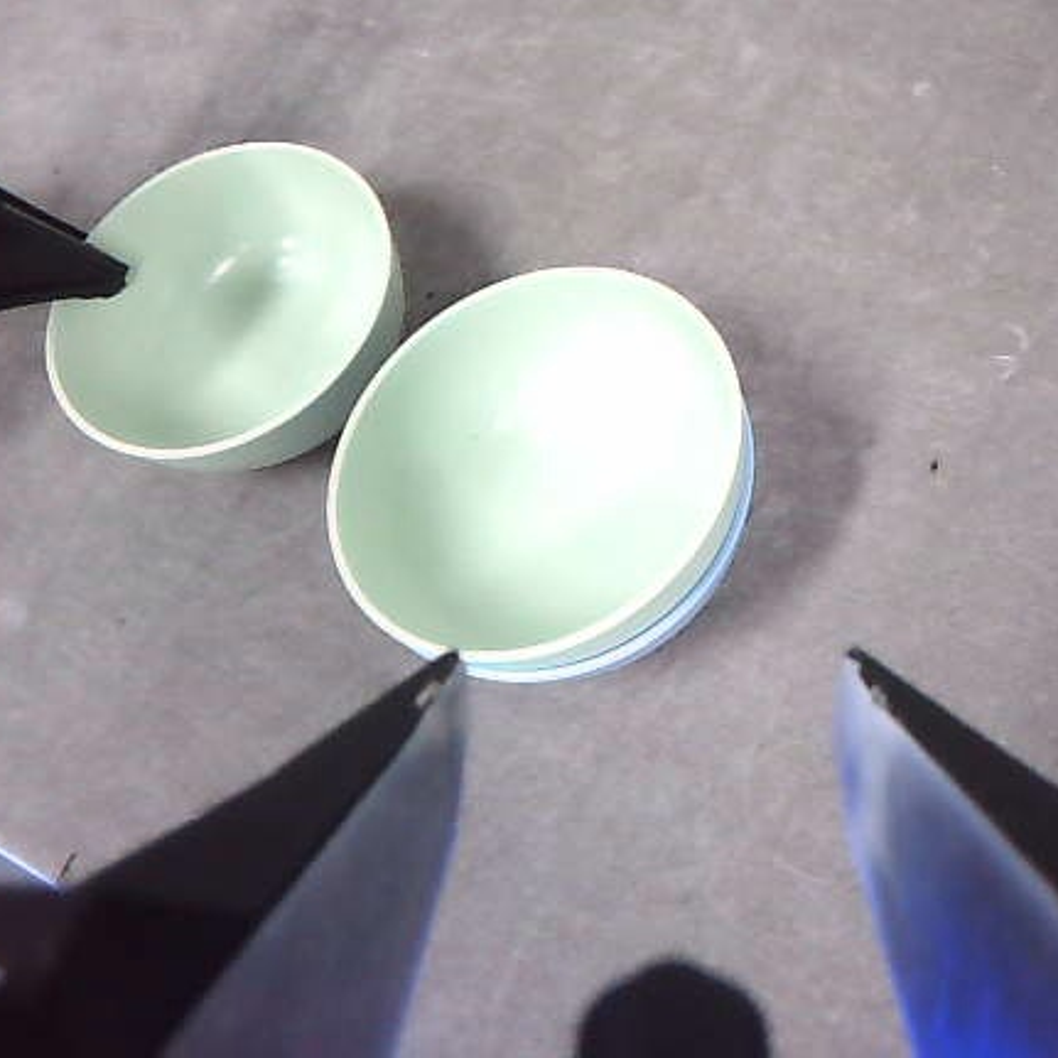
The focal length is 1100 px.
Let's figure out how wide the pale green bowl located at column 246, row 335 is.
13.3cm
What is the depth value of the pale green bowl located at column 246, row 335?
46.6cm
